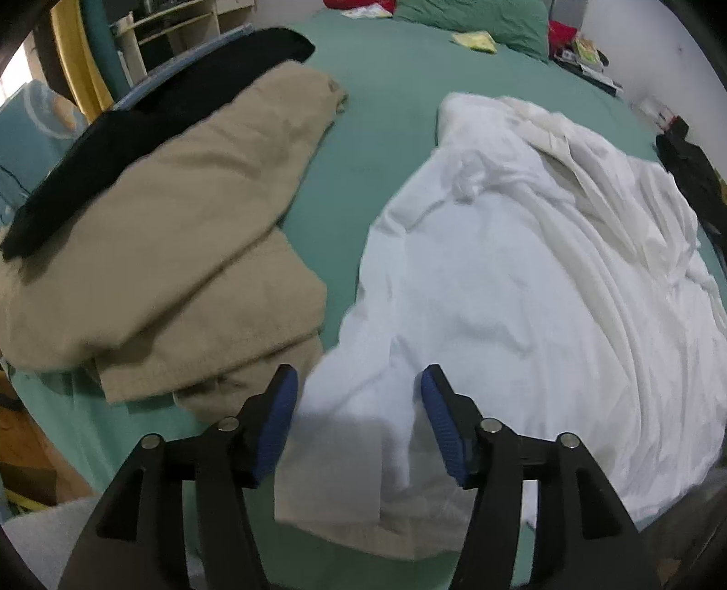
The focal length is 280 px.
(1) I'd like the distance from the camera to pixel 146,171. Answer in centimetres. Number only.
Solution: 9.4
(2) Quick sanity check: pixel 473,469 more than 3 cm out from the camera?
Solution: yep
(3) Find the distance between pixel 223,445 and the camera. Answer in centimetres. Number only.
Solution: 6.2
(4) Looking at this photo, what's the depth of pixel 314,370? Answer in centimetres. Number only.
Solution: 11.2
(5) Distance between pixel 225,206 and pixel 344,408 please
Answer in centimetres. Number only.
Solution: 10.3
